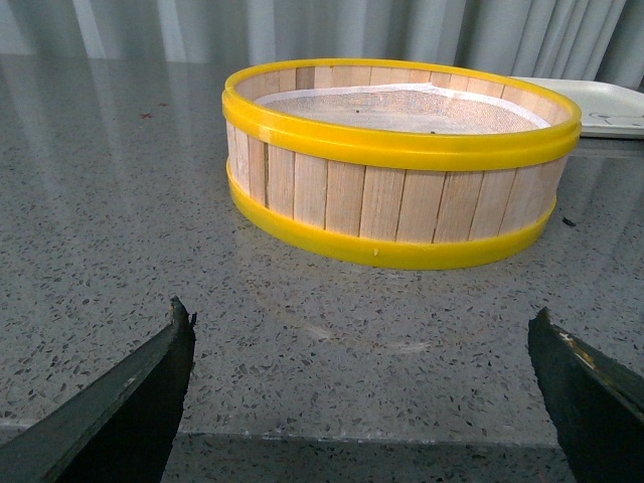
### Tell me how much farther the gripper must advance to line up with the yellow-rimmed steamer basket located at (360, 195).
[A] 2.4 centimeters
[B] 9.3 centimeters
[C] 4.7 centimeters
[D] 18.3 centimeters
B

